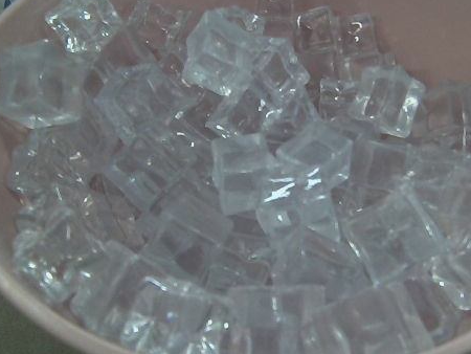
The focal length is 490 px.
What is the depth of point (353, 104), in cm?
21.1
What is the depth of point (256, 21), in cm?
22.4
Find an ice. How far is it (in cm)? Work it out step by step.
Position in the image: (38, 94)
Edges: (34, 127), (47, 40)
Apparent span = √((47 - 34)² + (127 - 40)²) = 88 px
True span ≈ 3.0 cm
Depth = focal length × true span / apparent span = 490 × 3.0 / 88 = 16.7 cm
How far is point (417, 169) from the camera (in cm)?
18.0
